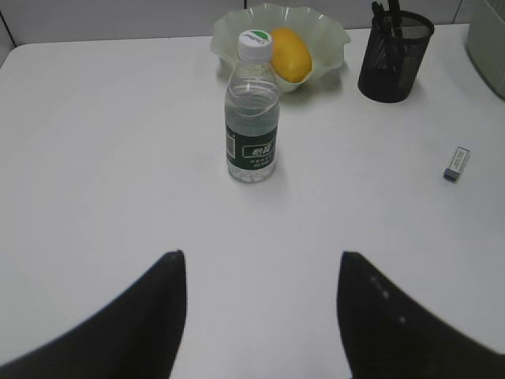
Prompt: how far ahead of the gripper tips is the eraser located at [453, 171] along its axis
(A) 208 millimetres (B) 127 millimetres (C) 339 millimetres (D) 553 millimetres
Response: (C)

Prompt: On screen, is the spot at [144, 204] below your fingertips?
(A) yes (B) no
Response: (B)

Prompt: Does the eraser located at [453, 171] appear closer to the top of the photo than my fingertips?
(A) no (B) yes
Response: (B)

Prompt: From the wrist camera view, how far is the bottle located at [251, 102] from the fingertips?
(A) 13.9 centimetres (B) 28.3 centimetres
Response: (B)

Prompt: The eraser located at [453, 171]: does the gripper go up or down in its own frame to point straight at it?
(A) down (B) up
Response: (A)

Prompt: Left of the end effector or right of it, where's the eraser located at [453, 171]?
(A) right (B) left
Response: (A)

